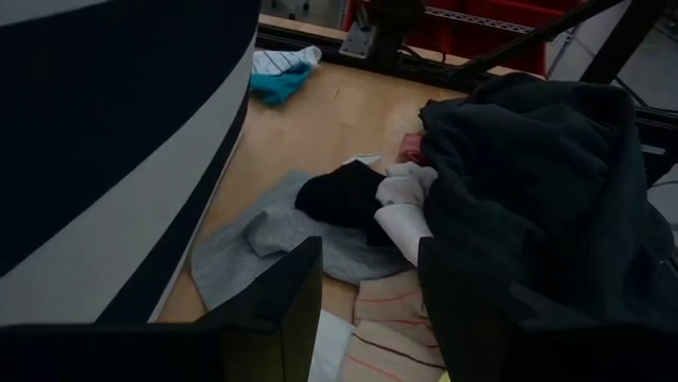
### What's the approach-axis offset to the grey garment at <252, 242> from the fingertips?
17.0 centimetres.

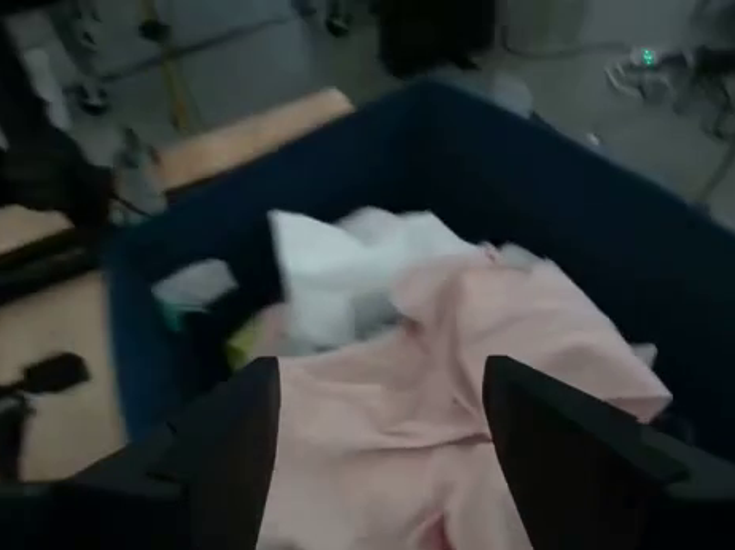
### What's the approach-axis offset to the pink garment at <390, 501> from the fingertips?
8.8 centimetres.

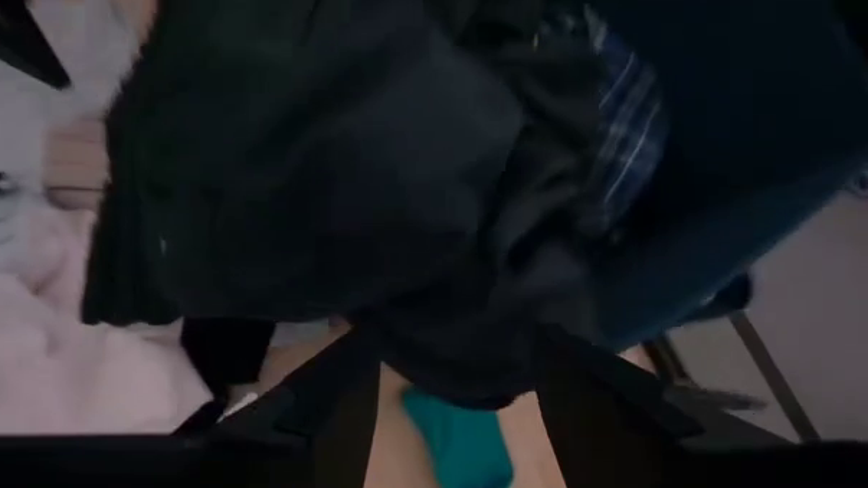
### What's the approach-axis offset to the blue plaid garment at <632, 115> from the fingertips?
26.1 centimetres.

